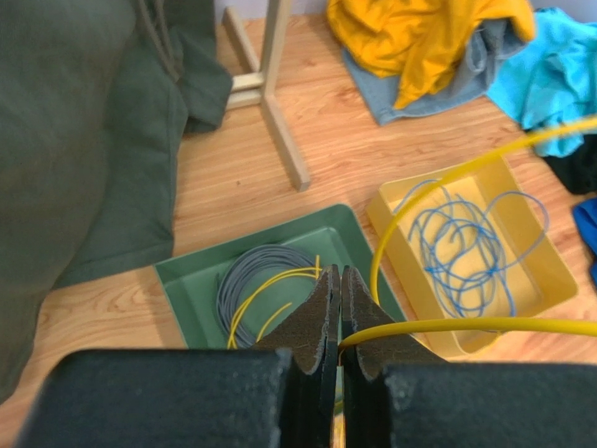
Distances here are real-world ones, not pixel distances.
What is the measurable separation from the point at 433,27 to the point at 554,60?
0.201 m

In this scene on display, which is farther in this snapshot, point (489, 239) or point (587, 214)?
point (587, 214)

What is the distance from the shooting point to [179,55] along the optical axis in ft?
1.234

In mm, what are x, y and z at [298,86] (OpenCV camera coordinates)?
(2, -182, 542)

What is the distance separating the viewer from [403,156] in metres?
0.529

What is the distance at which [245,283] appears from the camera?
426 mm

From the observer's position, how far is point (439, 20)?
0.485 meters

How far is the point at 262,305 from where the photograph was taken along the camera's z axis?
1.388 ft

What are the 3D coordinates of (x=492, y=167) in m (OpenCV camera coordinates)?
(0.252, -0.074, 0.501)

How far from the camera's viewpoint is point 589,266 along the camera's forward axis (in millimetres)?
514

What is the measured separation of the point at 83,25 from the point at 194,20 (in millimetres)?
228

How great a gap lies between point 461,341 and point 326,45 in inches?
17.30

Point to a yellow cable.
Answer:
[538, 326]

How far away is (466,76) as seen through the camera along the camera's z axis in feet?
1.577

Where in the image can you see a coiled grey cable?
[252,274]

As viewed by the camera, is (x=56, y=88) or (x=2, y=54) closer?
(x=2, y=54)

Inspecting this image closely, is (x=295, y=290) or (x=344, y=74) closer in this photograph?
(x=295, y=290)

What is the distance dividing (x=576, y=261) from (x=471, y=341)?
219 mm

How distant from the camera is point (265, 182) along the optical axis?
0.480m
